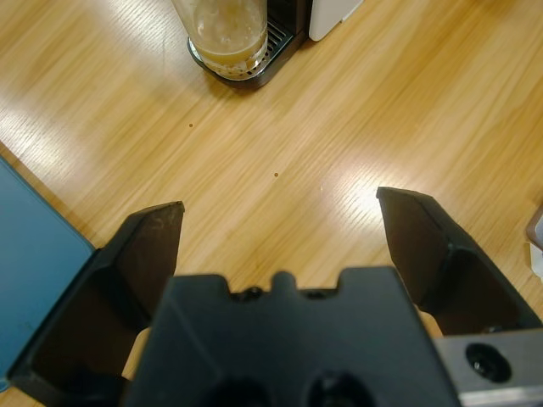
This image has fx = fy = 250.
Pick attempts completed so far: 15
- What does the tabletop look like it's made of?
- It looks like light-coloured wood, or a surface with a wood-grain finish.
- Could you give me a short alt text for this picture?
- An open black gripper above a wood-grain table, with a glass on a dark slotted tray at the top.
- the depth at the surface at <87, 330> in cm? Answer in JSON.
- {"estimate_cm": 6.6}
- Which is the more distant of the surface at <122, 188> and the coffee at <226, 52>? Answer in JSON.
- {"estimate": "surface at <122, 188>"}
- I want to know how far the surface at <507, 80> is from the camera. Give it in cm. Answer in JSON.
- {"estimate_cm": 25.3}
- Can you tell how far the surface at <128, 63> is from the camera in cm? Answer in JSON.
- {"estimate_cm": 25.6}
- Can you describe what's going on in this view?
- A dark two-fingered gripper is held open over a light wood-grain surface. At the top, a clear glass with a pale brown, frothy-looking content sits on a dark slotted tray, and a flat blue surface shows at the left edge.
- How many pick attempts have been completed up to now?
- So far, 15 pick attempts have been completed.
